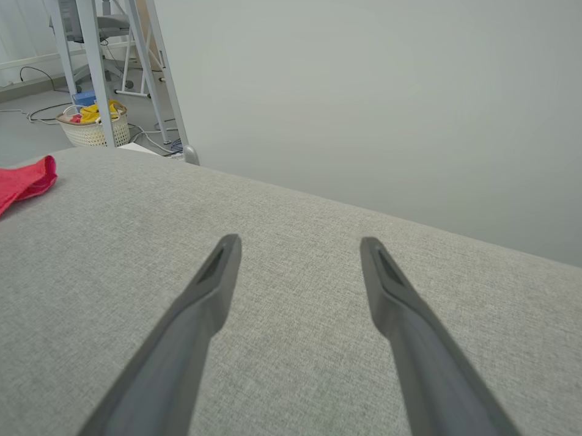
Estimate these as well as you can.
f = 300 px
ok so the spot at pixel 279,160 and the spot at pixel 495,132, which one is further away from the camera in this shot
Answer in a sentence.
Comparing the spot at pixel 495,132 and the spot at pixel 279,160, the more distant object is the spot at pixel 279,160.

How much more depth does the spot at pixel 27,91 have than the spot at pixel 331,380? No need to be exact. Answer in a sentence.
How much farther the spot at pixel 27,91 is than the spot at pixel 331,380 from the camera: 2218 millimeters.

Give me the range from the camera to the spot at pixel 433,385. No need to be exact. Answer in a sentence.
Judging by eye, the spot at pixel 433,385 is 61 millimeters from the camera.

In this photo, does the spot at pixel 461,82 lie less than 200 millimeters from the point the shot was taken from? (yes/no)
no

